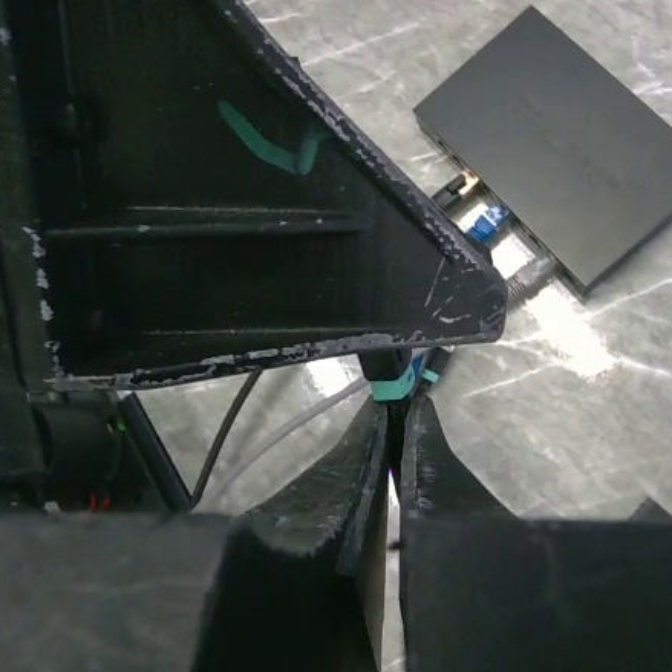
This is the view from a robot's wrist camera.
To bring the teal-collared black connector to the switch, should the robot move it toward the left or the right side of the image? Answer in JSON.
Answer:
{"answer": "right"}
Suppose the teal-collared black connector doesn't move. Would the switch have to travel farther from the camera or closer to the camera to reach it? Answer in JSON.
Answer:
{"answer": "closer"}
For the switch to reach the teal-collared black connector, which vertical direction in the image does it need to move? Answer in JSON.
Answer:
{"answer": "down"}
